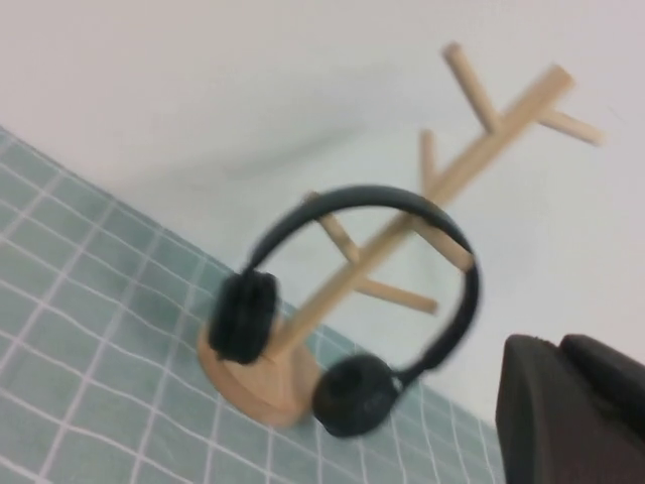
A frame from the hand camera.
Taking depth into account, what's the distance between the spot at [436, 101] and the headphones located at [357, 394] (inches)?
10.4 in
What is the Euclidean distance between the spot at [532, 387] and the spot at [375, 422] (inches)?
16.0 in
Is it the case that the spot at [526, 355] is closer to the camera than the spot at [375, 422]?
yes
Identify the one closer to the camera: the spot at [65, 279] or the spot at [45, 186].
the spot at [65, 279]
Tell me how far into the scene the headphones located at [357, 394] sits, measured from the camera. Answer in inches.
19.2 in
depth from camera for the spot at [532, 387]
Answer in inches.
3.7 in
